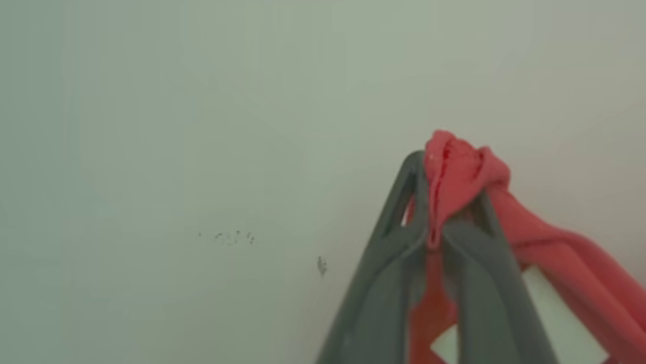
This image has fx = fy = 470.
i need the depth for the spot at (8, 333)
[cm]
20.4

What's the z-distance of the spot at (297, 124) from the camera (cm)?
17.6

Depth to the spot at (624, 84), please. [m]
0.196

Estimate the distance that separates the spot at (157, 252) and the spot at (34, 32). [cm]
8.4

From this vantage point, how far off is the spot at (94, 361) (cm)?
21.4

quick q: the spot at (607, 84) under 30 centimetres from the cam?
yes

